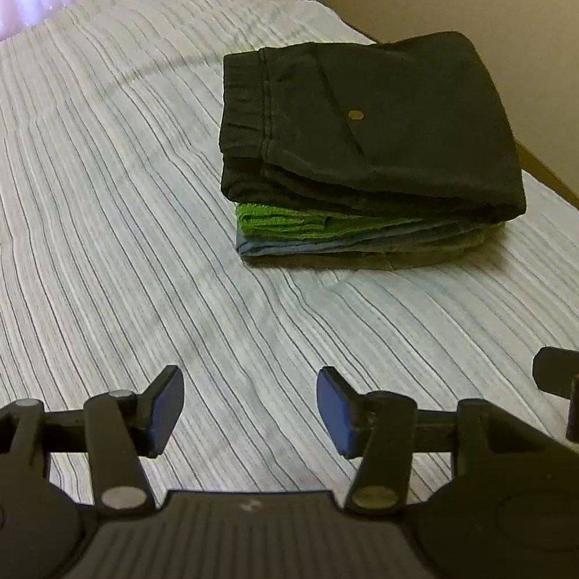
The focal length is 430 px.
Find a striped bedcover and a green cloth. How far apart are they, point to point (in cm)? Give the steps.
Striped bedcover: pixel (33, 233), depth ≈ 52.0 cm
Green cloth: pixel (259, 220), depth ≈ 40.2 cm
Gap in the image plane ≈ 29.7 cm
Depth gap = 52.0 - 40.2 = 11.8 cm
Distance = sqrt(gap in the image plane^2 + depth gap^2) = sqrt(29.7^2 + 11.8^2) = 32.0 cm
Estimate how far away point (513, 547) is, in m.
0.043
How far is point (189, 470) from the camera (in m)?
0.368
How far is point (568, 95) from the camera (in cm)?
100.0
